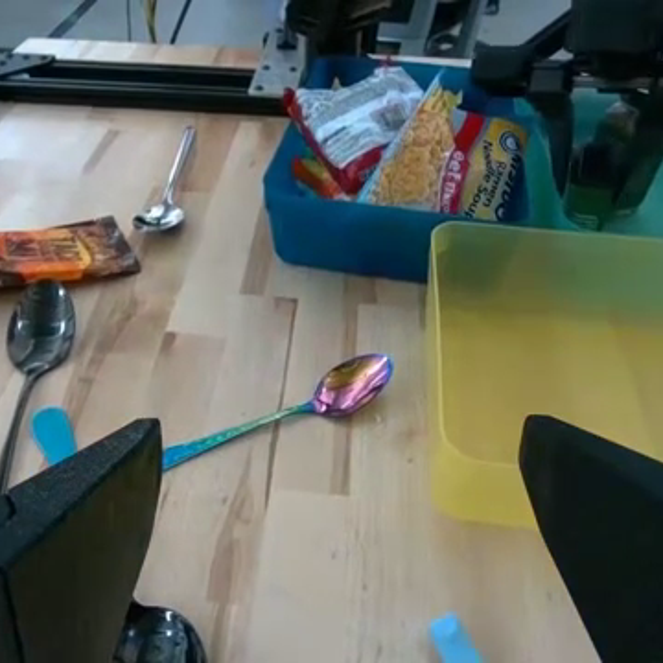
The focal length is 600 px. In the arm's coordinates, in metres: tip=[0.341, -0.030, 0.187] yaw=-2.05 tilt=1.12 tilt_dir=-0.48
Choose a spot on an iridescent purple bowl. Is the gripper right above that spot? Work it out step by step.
Iridescent purple bowl: pixel (352, 383)
Where the gripper would land: below the picture
Gap right in the picture ≈ 0.029 m
Gap up in the picture ≈ 0.170 m
Picture right, in the arm's axes = (cos(yaw), sin(yaw)) = (cos(-2.05), sin(-2.05)) = (-0.461, -0.887)
Picture up, in the arm's axes = (-sin(yaw), cos(yaw)) = (0.887, -0.461)
Move = gap right * picture right + gap up * picture up = 0.029 * (-0.461, -0.887) + 0.170 * (0.887, -0.461) = (0.137, -0.104) m
New position = tip + move = (0.341, -0.030) + (0.137, -0.104) = (0.478, -0.134) m
Distance to move = sqrt(0.137^2 + (-0.104)^2) = 0.172 m
Lined up (within 0.02 m)? 0.172 >= 0.02, so no
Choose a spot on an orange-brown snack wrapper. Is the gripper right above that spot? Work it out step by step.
Orange-brown snack wrapper: pixel (45, 253)
Where the gripper would land: below the picture
Gap right in the picture ≈ -0.191 m
Gap up in the picture ≈ 0.290 m
Picture right, in the arm's axes = (cos(yaw), sin(yaw)) = (cos(-2.05), sin(-2.05)) = (-0.461, -0.887)
Picture up, in the arm's axes = (-sin(yaw), cos(yaw)) = (0.887, -0.461)
Move = gap right * picture right + gap up * picture up = -0.191 * (-0.461, -0.887) + 0.290 * (0.887, -0.461) = (0.345, 0.036) m
New position = tip + move = (0.341, -0.030) + (0.345, 0.036) = (0.686, 0.006) m
Distance to move = sqrt(0.345^2 + 0.036^2) = 0.347 m
Lined up (within 0.02 m)? 0.347 >= 0.02, so no
